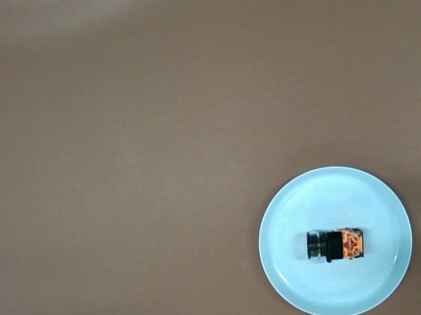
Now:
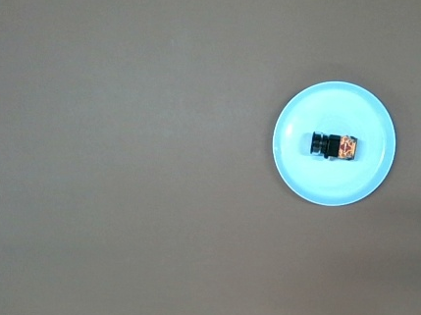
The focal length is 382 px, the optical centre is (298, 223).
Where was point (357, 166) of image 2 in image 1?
[369, 261]
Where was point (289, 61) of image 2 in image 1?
[260, 152]
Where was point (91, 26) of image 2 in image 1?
[22, 159]
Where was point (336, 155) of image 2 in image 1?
[340, 257]
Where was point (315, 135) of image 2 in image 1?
[310, 237]
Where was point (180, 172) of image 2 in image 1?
[155, 307]
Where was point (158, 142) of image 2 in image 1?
[123, 277]
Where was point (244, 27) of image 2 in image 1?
[200, 125]
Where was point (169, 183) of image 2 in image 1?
out of view
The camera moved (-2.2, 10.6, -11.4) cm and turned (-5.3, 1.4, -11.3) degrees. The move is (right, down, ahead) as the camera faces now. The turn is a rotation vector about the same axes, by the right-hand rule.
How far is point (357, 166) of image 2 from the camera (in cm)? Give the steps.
In image 1: (369, 261)
Lens distortion: small
With the camera's turn undone = (369, 261) rotated by (5.3, -1.4, 11.3) degrees = (354, 238)
Shift in y = 238 - 166 = 72 px
Pixels from centre = 238 - 223 = 15 px
Depth = (focal length * move down - pixels from centre * move ahead) / shift = (382 * 10.6 - 15 * (-11.4)) / 72 = (4049.2 - (-171)) / 72 = 4220.2 / 72 = 58.6 cm
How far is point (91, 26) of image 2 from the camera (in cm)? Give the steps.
In image 1: (22, 159)
Lens distortion: small
With the camera's turn undone = (22, 159) rotated by (5.3, -1.4, 11.3) degrees = (22, 64)
Shift in x = 22 - 91 = -69 px
Pixels from centre = 22 - 298 = -276 px
Depth = (focal length * move right - pixels from centre * move ahead) / shift = (382 * (-2.2) - (-276) * (-11.4)) / (-69) = (-840.4 - 3146.4) / (-69) = -3986.8 / (-69) = 57.8 cm
